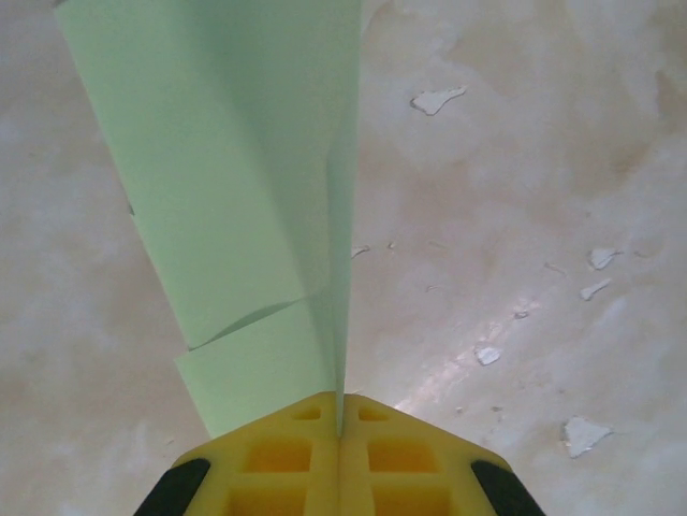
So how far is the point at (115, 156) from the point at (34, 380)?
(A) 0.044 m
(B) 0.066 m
(B) 0.066 m

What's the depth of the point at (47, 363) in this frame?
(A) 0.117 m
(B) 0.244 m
(A) 0.117 m

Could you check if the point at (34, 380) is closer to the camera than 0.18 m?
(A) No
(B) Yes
(B) Yes

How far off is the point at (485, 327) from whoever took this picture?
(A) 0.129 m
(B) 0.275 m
(A) 0.129 m

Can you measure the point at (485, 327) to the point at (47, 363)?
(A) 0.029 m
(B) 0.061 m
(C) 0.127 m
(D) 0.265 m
(C) 0.127 m

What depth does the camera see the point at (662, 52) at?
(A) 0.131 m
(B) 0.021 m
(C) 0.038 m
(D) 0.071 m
(A) 0.131 m

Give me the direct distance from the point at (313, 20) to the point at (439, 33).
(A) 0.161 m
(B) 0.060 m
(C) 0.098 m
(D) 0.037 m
(D) 0.037 m

